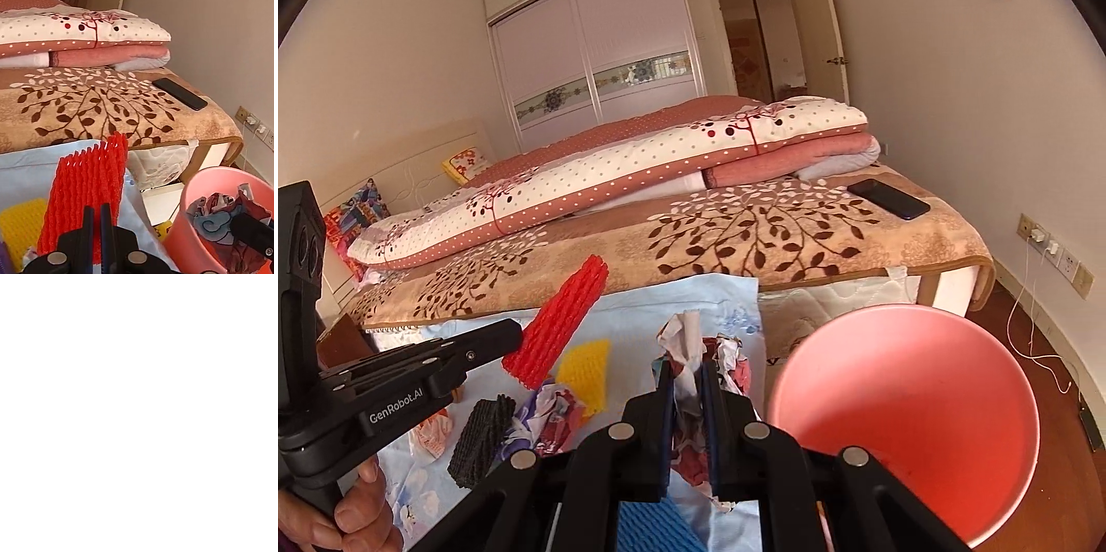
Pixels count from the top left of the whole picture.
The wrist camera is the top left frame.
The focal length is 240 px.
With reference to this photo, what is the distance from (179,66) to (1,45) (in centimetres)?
159.1

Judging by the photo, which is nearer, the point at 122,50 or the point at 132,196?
the point at 132,196

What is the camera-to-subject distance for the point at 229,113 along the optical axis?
1.494 metres

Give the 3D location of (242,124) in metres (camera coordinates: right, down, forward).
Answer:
(0.672, -0.085, 1.401)

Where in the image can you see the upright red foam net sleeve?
(85,193)

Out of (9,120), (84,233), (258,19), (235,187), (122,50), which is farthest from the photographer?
(258,19)

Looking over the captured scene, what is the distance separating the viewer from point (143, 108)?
51.7cm

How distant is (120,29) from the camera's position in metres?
0.580

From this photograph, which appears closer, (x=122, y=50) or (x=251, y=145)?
(x=122, y=50)

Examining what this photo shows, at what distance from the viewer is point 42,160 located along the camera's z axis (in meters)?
0.310

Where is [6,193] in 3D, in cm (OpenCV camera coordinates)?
(-16.1, 7.0, 25.6)

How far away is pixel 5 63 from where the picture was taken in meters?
0.494

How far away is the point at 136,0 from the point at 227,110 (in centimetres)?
153.6

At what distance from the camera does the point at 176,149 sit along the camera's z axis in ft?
1.860

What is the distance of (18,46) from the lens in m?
0.468

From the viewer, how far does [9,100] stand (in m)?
0.401

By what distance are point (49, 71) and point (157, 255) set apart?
1.600 ft

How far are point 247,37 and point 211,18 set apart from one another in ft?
1.104
